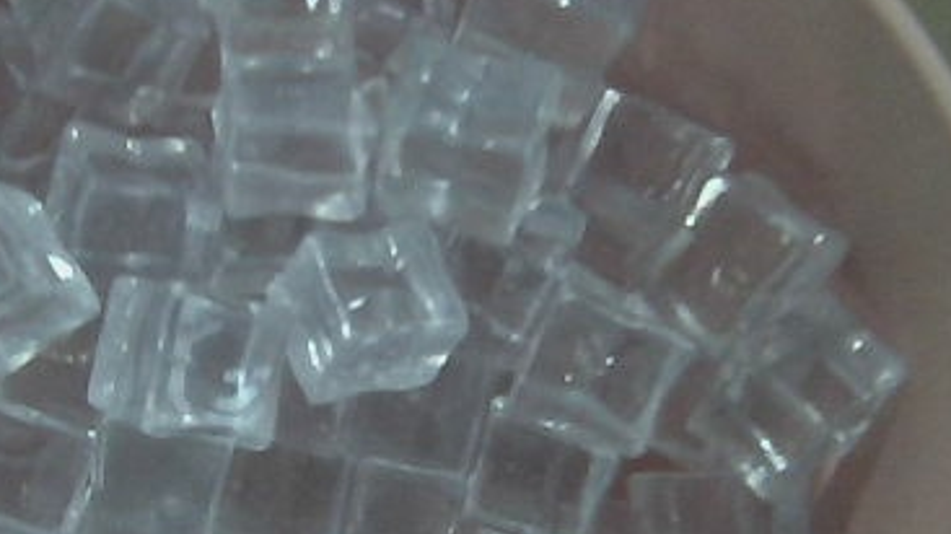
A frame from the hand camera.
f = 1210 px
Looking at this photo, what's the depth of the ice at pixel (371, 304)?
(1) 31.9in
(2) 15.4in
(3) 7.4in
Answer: (3) 7.4in
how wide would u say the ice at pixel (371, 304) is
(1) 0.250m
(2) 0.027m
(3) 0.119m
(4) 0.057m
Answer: (2) 0.027m
